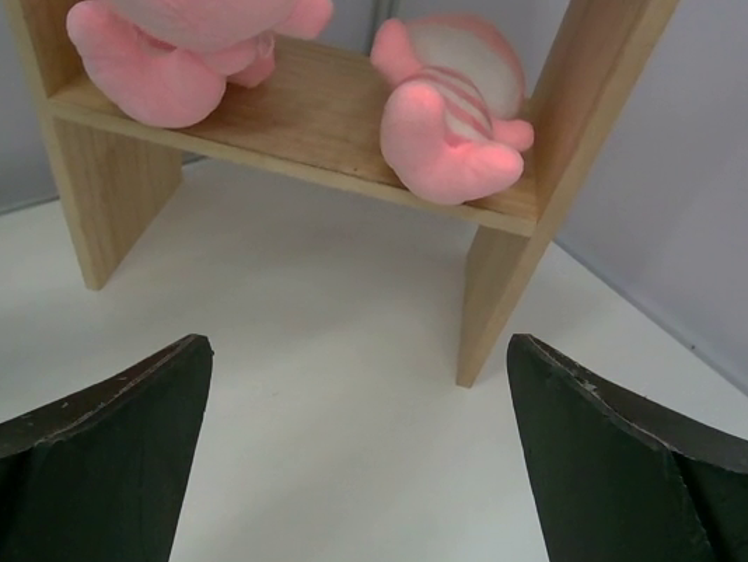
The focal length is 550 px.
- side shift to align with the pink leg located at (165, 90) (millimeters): 137 left
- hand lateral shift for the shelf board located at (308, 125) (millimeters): 45 left
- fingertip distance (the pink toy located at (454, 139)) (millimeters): 233
